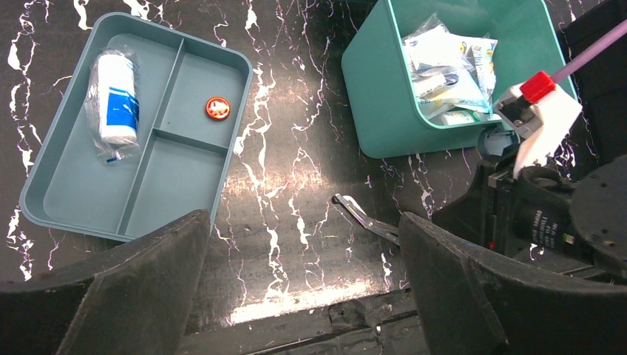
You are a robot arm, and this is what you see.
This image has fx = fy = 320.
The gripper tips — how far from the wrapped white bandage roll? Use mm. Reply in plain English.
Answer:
Measured from the fingertips, the wrapped white bandage roll is 246mm away.
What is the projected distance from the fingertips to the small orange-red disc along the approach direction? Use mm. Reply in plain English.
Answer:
In the gripper's forward direction, the gap from the tips to the small orange-red disc measures 199mm.
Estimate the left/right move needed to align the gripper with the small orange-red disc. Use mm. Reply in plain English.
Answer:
The horizontal offset in the image from the tool tip to the small orange-red disc is 95mm to the left.
